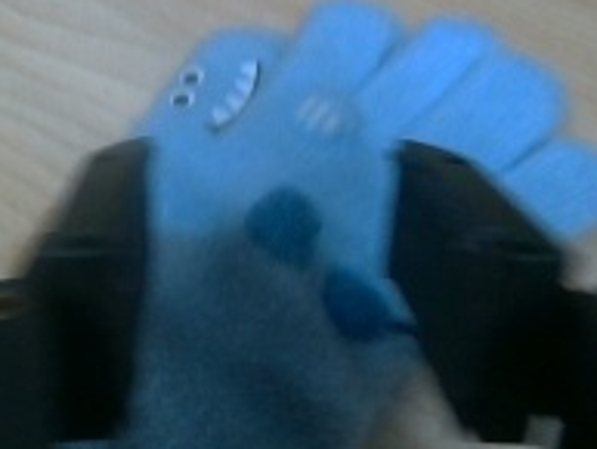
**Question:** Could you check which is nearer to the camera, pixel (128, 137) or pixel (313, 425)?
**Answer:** pixel (313, 425)

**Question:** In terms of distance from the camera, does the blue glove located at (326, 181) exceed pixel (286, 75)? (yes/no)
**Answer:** no

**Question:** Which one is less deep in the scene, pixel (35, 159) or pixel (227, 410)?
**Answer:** pixel (227, 410)

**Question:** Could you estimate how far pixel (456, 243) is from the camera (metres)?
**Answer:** roughly 0.078 metres

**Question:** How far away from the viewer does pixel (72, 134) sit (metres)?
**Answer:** roughly 0.154 metres

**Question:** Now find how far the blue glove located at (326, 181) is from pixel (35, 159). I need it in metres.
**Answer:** roughly 0.077 metres

